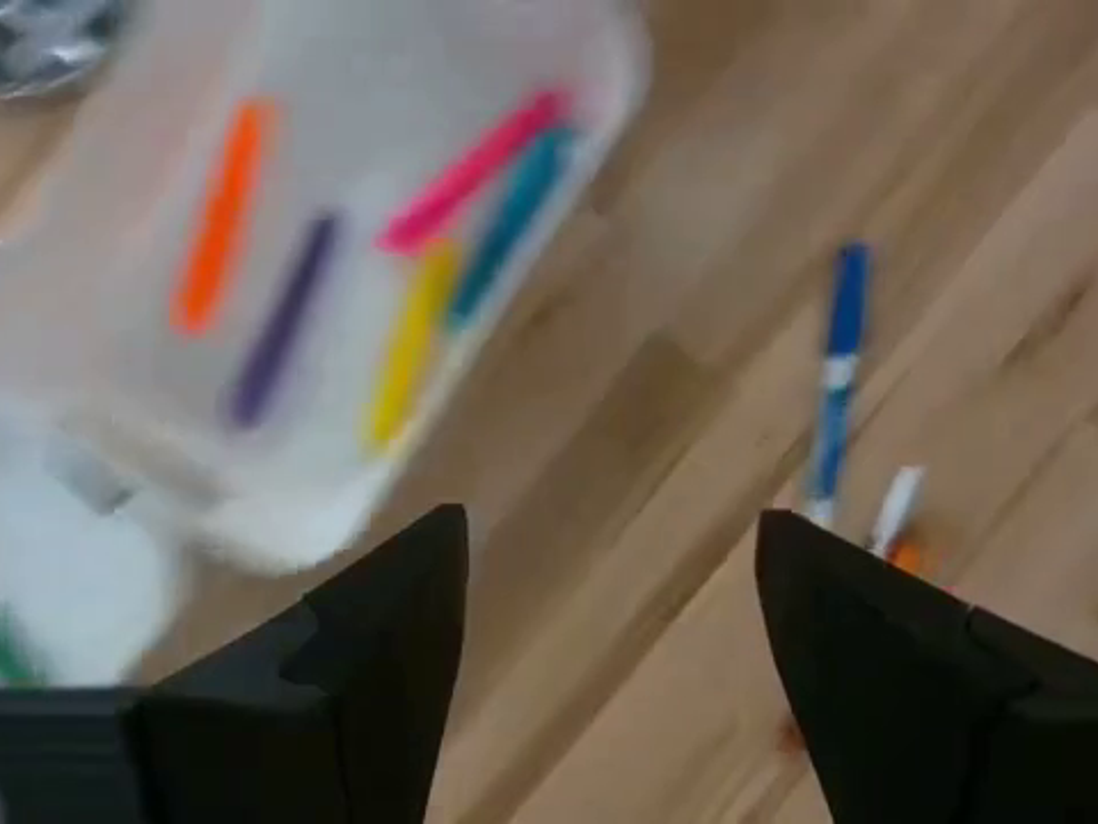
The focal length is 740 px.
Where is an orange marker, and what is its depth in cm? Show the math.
Pixel: (229, 197)
Endpoints: (188, 335), (265, 100)
Size in pixels = √((265 − 188)² + (335 − 100)²) = 247 px
Physical size ≈ 9.3 cm
Distance from the camera = focal length × physical size ÷ size in pixels = 740 × 9.3 ÷ 247 = 27.9 cm
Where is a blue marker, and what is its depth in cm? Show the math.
Pixel: (540, 168)
Endpoints: (448, 322), (566, 126)
Size in pixels = √((566 − 448)² + (322 − 126)²) = 229 px
Physical size ≈ 8.9 cm
Distance from the camera = focal length × physical size ÷ size in pixels = 740 × 8.9 ÷ 229 = 28.8 cm
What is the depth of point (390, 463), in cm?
29.8
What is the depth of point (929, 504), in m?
0.327
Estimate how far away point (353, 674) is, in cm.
6.0
